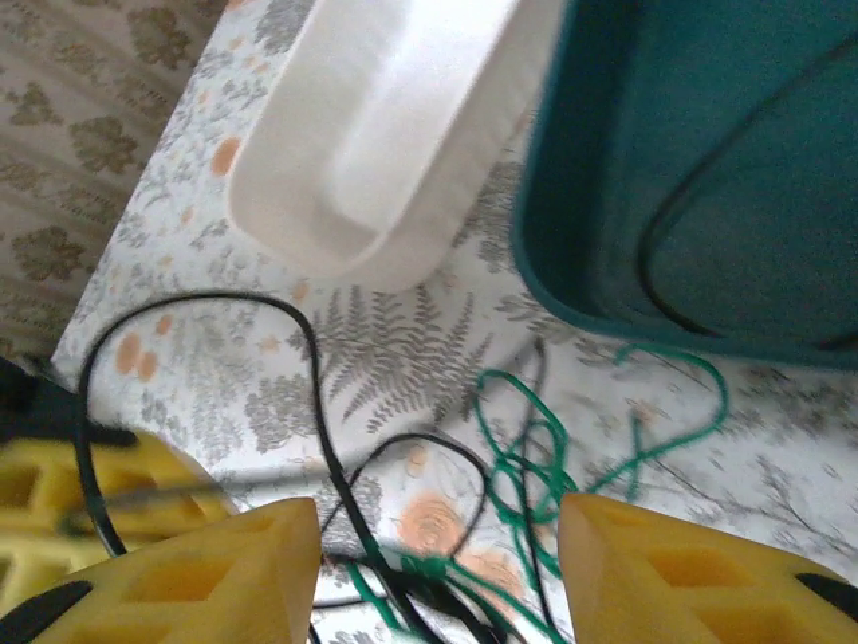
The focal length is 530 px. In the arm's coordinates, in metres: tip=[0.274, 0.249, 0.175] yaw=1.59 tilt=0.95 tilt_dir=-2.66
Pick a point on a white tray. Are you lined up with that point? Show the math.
White tray: at (400, 97)
Where the gripper would land, going straight down: (638, 522)
Error right in the image ≈ -0.115 m
Error up in the image ≈ 0.283 m
Image right, in the arm's axes = (cos(yaw), sin(yaw)) = (cos(1.59), sin(1.59)) = (-0.019, 1.000)
Image up, in the arm's axes = (-sin(yaw), cos(yaw)) = (-1.000, -0.019)
Move = error right · image right + error up · image up = -0.115 · (-0.019, 1.000) + 0.283 · (-1.000, -0.019) = (-0.281, -0.120) m
Goal = tip + move = (0.274, 0.249) + (-0.281, -0.120) = (-0.007, 0.129) m
Distance to move = √((-0.281)² + (-0.120)²) = 0.306 m
Lined up (within 0.02 m)? 0.306 ≥ 0.02, so no
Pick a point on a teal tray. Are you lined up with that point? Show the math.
Teal tray: at (653, 79)
Where the gripper would land, going straight down: (638, 522)
Error right in the image ≈ 0.044 m
Error up in the image ≈ 0.211 m
Image right, in the arm's axes = (cos(yaw), sin(yaw)) = (cos(1.59), sin(1.59)) = (-0.019, 1.000)
Image up, in the arm's axes = (-sin(yaw), cos(yaw)) = (-1.000, -0.019)
Move = error right · image right + error up · image up = 0.044 · (-0.019, 1.000) + 0.211 · (-1.000, -0.019) = (-0.212, 0.040) m
Goal = tip + move = (0.274, 0.249) + (-0.212, 0.040) = (0.062, 0.289) m
Distance to move = √((-0.212)² + 0.040²) = 0.216 m
Lined up (within 0.02 m)? 0.216 ≥ 0.02, so no
